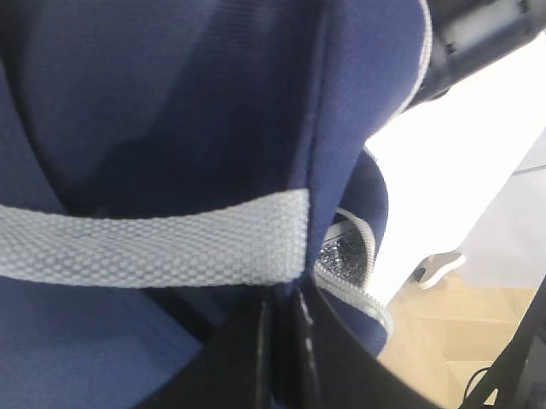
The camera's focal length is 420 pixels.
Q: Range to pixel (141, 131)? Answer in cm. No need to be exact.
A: Roughly 12cm
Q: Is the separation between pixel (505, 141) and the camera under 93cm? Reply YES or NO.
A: YES
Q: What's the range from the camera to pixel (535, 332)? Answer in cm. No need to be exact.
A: Roughly 50cm
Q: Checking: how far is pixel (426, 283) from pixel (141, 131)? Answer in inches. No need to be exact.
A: Roughly 55in
